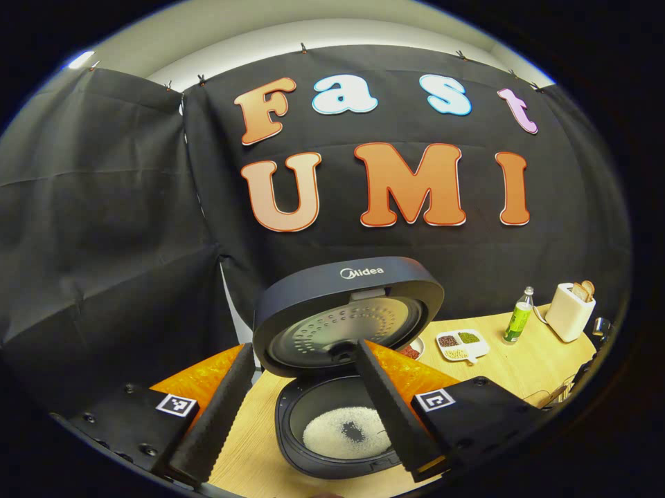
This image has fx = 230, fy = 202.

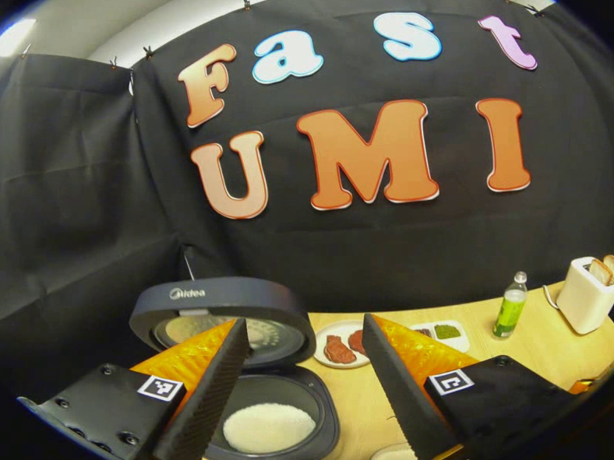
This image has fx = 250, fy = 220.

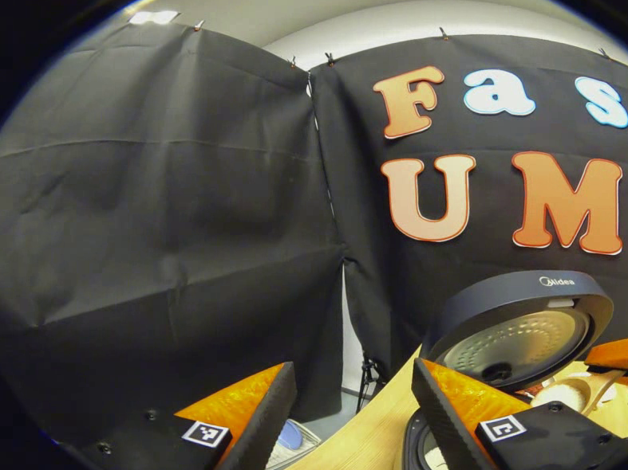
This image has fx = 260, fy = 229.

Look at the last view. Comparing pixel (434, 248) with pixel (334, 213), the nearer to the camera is pixel (434, 248).
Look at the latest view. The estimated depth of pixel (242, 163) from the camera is 726 mm.
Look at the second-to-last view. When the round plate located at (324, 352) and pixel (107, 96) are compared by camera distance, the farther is pixel (107, 96).
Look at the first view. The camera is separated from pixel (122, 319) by 390 mm.
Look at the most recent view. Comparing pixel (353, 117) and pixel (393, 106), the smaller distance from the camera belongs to pixel (393, 106).
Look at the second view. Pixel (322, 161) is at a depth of 669 mm.
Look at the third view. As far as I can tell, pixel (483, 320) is 170 mm from the camera.
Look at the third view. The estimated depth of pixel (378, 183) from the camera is 973 mm.
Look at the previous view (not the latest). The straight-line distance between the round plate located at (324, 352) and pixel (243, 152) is 739 mm.
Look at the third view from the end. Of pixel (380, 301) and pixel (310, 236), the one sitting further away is pixel (310, 236).
